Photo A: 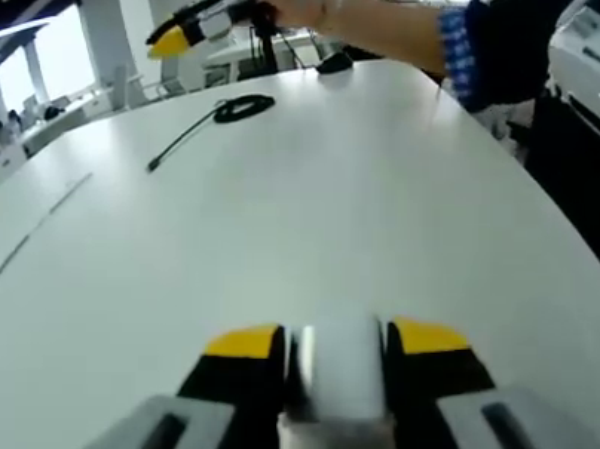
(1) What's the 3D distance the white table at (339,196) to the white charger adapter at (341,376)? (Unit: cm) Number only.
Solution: 16.9
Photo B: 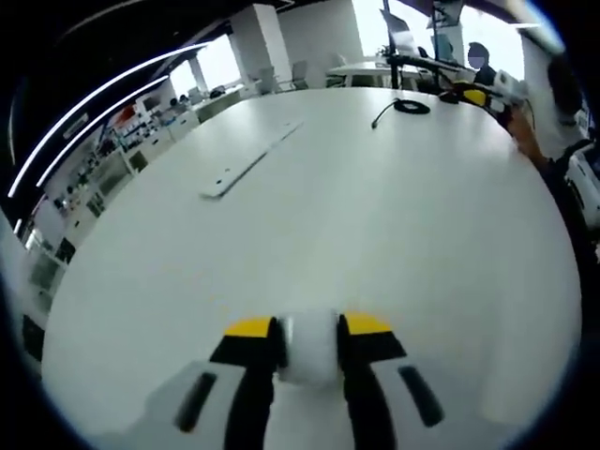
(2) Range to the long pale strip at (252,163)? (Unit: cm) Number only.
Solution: 31.4
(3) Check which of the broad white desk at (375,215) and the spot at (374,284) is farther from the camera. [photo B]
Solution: broad white desk at (375,215)
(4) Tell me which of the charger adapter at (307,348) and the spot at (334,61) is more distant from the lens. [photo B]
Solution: spot at (334,61)
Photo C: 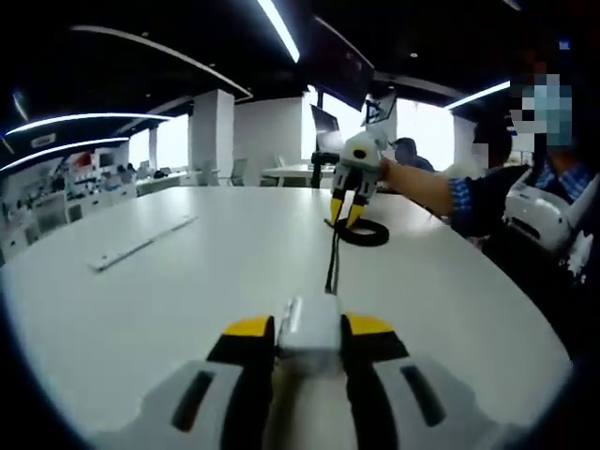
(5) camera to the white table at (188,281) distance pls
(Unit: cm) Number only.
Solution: 18.1
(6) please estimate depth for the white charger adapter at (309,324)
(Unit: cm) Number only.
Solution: 9.4
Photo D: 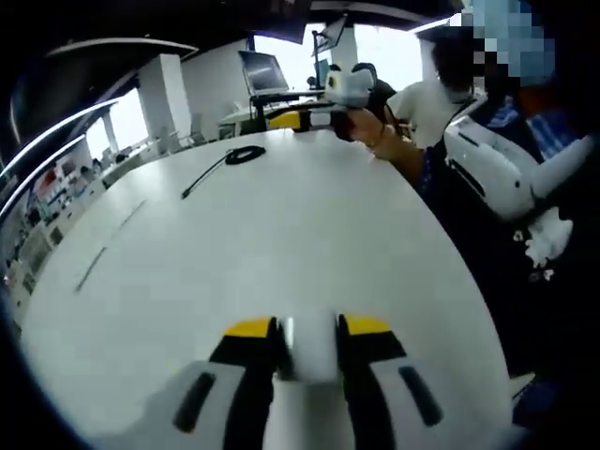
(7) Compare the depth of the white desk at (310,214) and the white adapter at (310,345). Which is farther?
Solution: white desk
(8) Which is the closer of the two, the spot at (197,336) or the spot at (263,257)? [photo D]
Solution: spot at (197,336)
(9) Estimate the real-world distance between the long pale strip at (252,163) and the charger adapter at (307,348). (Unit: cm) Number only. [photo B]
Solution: 29.6
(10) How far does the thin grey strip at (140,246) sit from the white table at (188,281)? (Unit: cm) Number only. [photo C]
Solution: 16.1
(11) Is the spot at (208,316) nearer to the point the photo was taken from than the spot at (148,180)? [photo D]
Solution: yes
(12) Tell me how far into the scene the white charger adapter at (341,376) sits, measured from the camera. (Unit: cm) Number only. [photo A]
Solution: 9.1
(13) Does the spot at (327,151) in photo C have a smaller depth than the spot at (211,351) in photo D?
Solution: no
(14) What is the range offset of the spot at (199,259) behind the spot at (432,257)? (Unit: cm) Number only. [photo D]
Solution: 3.6
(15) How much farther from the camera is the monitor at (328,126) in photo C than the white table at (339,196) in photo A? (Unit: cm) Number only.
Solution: 69.2
